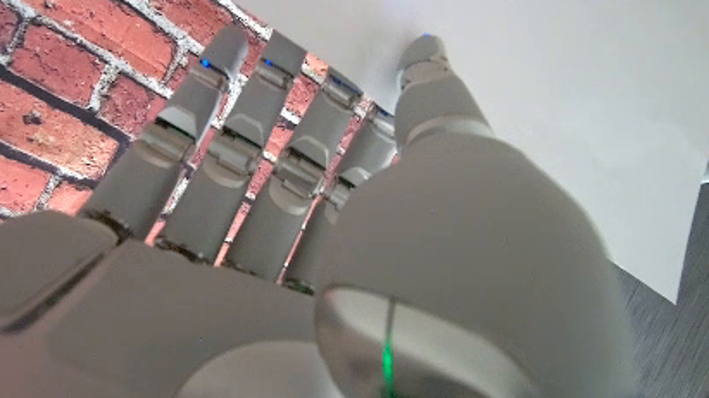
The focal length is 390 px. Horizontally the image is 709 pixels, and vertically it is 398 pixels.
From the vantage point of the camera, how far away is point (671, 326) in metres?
1.345

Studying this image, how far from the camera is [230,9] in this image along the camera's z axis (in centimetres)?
48.2

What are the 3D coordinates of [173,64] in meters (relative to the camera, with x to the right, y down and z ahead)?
(-0.231, -0.158, 0.452)

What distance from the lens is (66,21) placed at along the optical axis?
1.227 feet

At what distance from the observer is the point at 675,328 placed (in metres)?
1.352

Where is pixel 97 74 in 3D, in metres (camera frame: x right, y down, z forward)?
(-0.302, -0.135, 0.404)

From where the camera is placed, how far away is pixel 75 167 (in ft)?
1.355

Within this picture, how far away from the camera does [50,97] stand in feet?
1.252

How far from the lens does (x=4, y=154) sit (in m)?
0.366

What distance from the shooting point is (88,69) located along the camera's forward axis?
1.303 ft

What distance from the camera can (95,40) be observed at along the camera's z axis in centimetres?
39.5

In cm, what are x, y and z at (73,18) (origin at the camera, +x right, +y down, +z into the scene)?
(-31.4, -18.7, 37.7)
